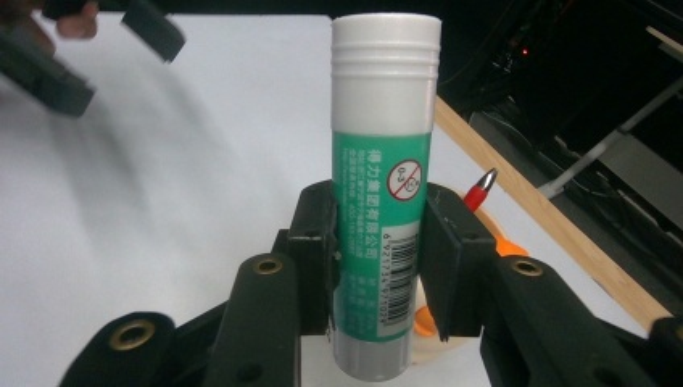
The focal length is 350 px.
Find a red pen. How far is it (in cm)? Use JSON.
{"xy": [477, 192], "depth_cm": 22.7}
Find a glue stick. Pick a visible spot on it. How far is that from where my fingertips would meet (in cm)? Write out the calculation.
Where the fingertips would meet: pixel (368, 213), depth ≈ 11.2 cm
Glue stick: pixel (385, 44), depth ≈ 7.5 cm
Ahead = object depth − fingertip depth = 7.5 − 11.2 = -3.7 cm
Right of the fingertips ≈ 0.1 cm
Down from the fingertips ≈ -3.8 cm
Total distance = √(ahead² + right² + down²) = √((-3.7)² + 0.1² + (-3.8)²) = 5.3 cm
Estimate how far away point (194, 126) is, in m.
0.33
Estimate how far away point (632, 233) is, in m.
1.66
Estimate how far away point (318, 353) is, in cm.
23.9
